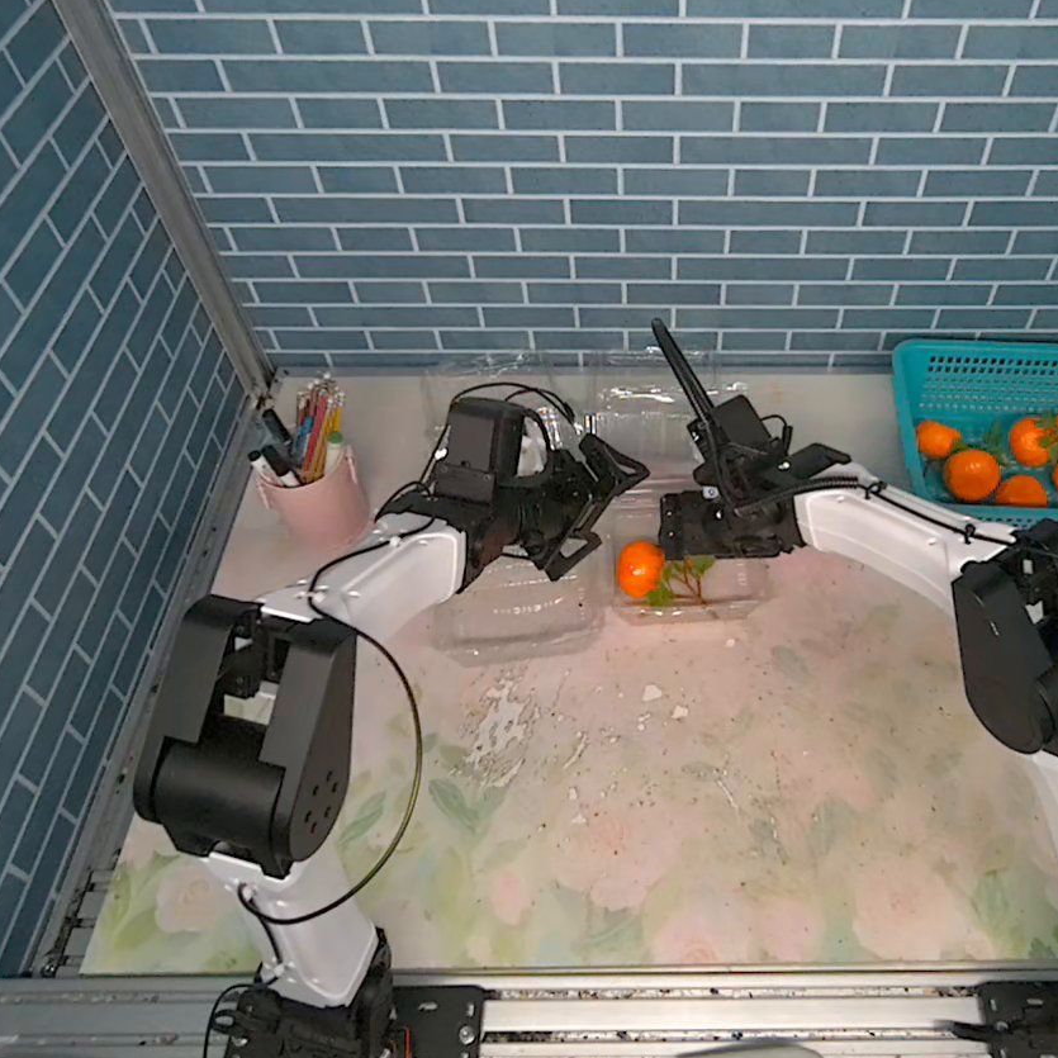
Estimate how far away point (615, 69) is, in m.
0.945
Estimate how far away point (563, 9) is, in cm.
90.5
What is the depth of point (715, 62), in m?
0.941
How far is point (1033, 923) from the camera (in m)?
0.816
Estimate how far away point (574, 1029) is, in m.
0.765
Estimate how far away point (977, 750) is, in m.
0.917
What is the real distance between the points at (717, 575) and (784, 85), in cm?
52.2
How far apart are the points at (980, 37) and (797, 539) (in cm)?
54.9
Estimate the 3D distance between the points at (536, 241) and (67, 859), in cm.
79.2
